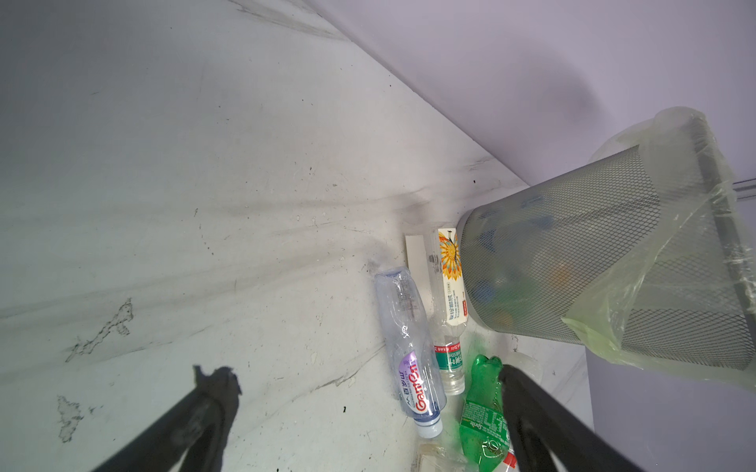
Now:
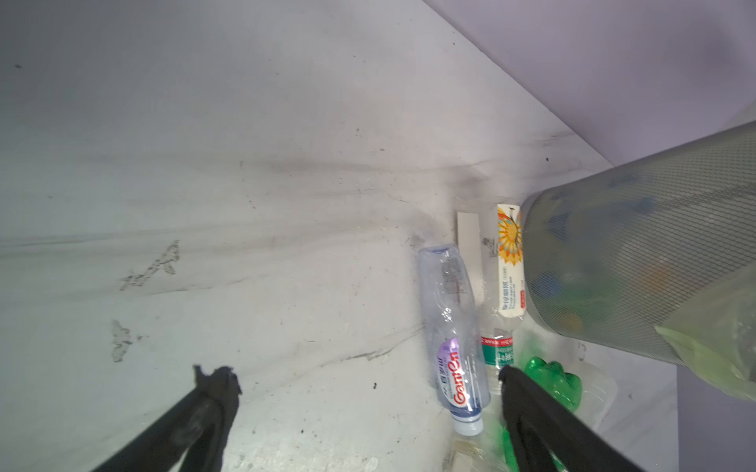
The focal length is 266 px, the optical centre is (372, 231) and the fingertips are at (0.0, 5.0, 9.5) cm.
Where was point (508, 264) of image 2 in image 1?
[450, 280]
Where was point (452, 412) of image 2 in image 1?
[415, 419]
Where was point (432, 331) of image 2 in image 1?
[392, 348]
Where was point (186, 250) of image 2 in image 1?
[141, 307]
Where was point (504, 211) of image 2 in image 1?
[444, 235]
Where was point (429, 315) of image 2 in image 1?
[388, 333]
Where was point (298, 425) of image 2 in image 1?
[273, 464]
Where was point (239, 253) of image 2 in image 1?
[199, 301]
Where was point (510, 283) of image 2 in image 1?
[454, 296]
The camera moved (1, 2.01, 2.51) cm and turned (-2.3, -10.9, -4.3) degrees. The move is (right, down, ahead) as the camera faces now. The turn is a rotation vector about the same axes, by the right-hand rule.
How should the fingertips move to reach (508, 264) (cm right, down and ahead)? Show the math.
In image 1: (450, 280)
Lens distortion: small, but non-square pixels can throw off triangulation
Depth ≈ 28.5 cm
Right of the camera ≈ 14.6 cm
Down from the camera ≈ 3.3 cm
From the fingertips = (right, down, depth) − fingertips = (14.6, 3.3, 28.5) − (0.0, 5.0, 9.5) = (14.6, -1.7, 19.0) cm
Would closing now pinch that exact spot? no
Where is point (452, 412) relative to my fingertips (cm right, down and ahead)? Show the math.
In image 1: (415, 419)
Lens distortion: small
With the camera's turn undone = (415, 419) rotated by (2.3, 10.9, 4.3) degrees = (453, 416)
Parallax in y = 416 − 412 = 4 px, too small to triangulate
Depth ≈ 27.9 cm
Right of the camera ≈ 8.4 cm
Down from the camera ≈ 17.8 cm
From the fingertips = (right, down, depth) − fingertips = (8.4, 17.8, 27.9) − (0.0, 5.0, 9.5) = (8.4, 12.8, 18.4) cm
Would closing now pinch that exact spot? no
